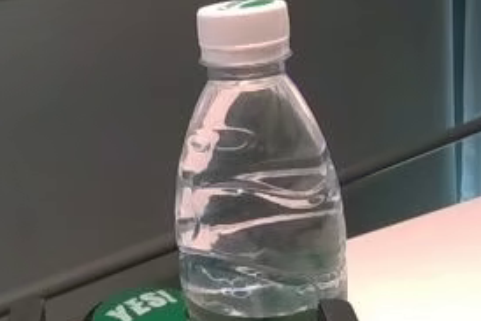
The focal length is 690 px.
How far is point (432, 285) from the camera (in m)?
0.462
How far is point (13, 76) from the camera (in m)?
0.896
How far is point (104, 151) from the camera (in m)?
0.986
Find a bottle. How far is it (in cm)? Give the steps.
Location: (265, 241)
Edges: (176, 228), (344, 222)
Size in pixels = √((344 - 176)² + (228 - 222)²) = 168 px
Real size ≈ 6.1 cm
Distance = focal length · real size / size in pixels = 690 · 6.1 / 168 = 25.1 cm
